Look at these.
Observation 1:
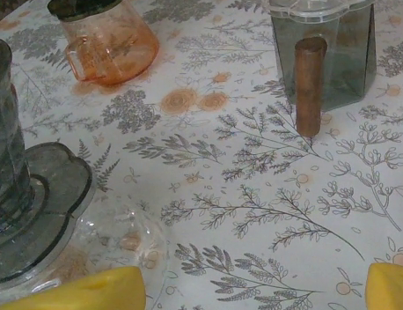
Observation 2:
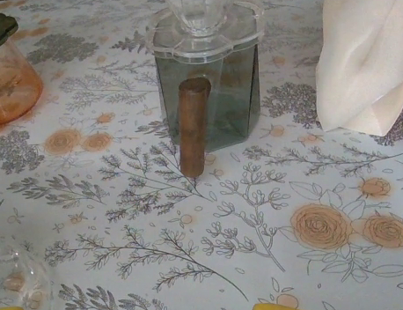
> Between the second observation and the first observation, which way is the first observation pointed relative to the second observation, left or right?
left
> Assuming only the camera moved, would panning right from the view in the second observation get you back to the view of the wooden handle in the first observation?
no
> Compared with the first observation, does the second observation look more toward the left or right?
right
